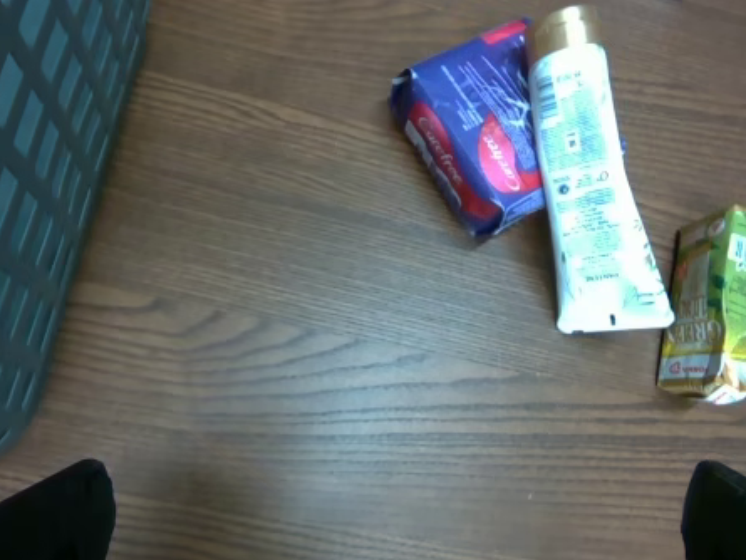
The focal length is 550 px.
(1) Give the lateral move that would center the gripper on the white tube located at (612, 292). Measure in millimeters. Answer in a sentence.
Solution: The left/right displacement of the white tube located at (612, 292) relative to the tool tip is 149 mm right.
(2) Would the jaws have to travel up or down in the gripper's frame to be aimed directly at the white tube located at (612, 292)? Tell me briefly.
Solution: It's down.
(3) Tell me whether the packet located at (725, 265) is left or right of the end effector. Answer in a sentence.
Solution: The lateral correction needed for the packet located at (725, 265) is to the right.
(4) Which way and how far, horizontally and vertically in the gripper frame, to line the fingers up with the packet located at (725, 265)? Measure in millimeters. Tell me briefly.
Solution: The gripper should go 232 mm right and 71 mm down.
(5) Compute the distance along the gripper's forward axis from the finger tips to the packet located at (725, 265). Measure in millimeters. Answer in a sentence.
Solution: Along the tool axis, the packet located at (725, 265) sits beyond the tool tip by 275 mm.
